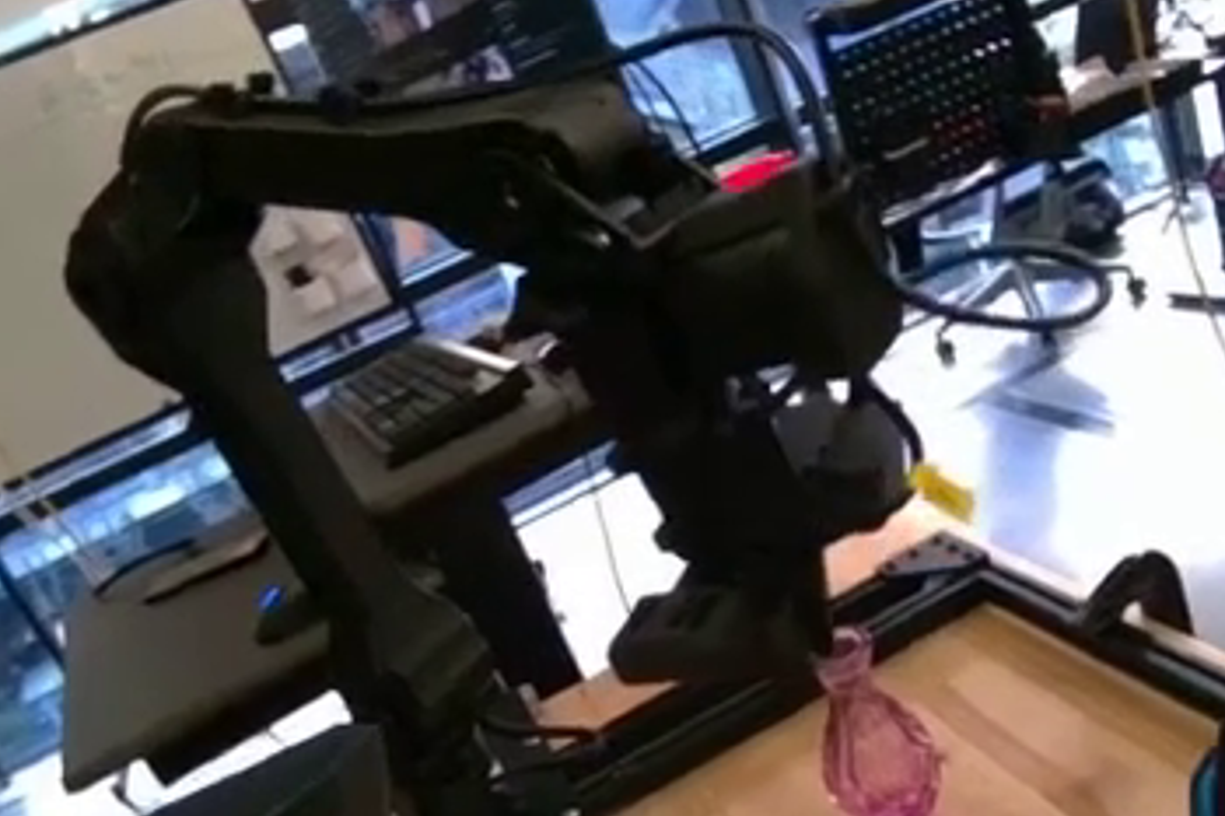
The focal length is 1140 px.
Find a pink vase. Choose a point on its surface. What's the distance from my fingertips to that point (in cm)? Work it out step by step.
Where the fingertips would meet: pixel (819, 762), depth ~ 10.9 cm
Pink vase: pixel (883, 761), depth ~ 58.2 cm
Ahead = object depth - fingertip depth = 58.2 - 10.9 = 47.3 cm
Right of the fingertips ~ 7.9 cm
Down from the fingertips ~ 8.0 cm
Total distance = sqrt(ahead**2 + right**2 + down**2) = sqrt(47.3**2 + 7.9**2 + 8.0**2) = 48.6 cm
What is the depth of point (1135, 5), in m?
2.577
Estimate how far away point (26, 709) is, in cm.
338.2
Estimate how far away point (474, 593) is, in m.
1.079
